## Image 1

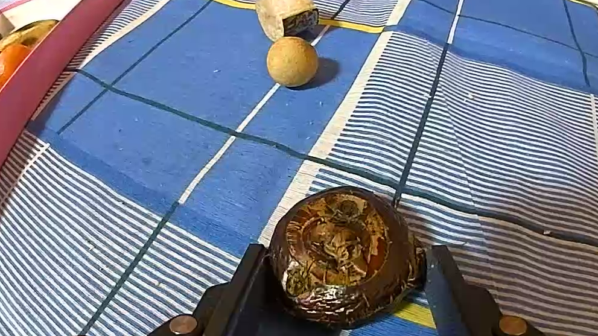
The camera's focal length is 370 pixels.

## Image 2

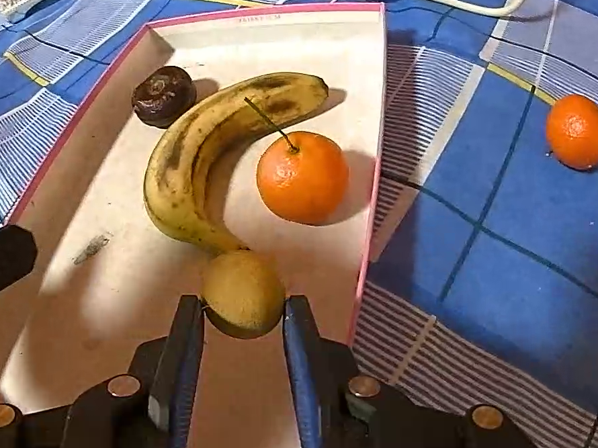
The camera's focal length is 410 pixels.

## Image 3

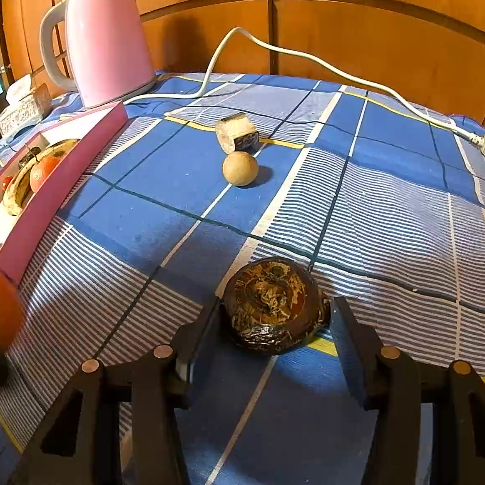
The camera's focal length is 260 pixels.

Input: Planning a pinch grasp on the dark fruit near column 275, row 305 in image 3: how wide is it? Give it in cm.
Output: It's about 4.1 cm across.
